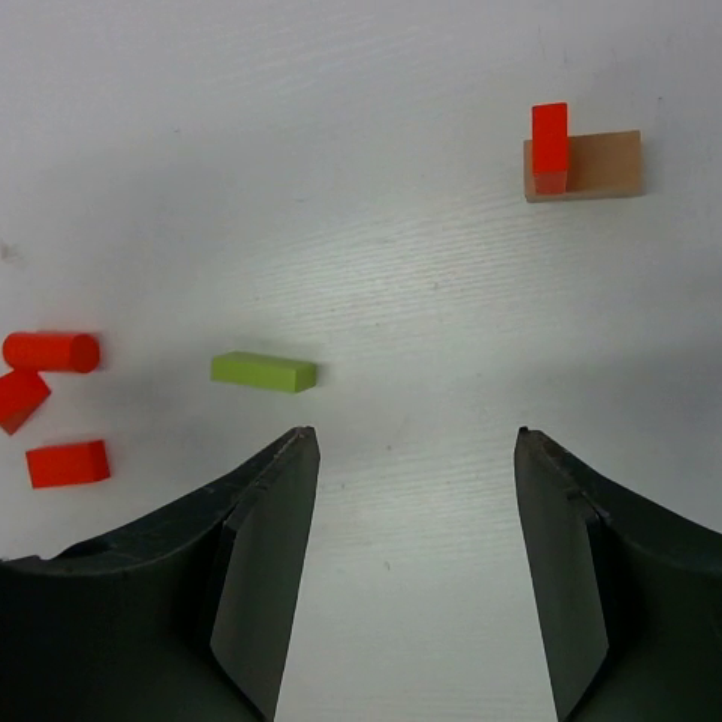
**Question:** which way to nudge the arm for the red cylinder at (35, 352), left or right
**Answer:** Left

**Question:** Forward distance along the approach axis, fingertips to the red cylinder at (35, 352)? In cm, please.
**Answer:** Roughly 14.5 centimeters

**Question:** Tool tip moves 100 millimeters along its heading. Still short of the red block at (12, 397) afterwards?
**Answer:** Yes

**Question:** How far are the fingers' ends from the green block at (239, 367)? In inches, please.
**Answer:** Roughly 7.4 inches

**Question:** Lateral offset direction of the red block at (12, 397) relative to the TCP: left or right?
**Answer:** Left

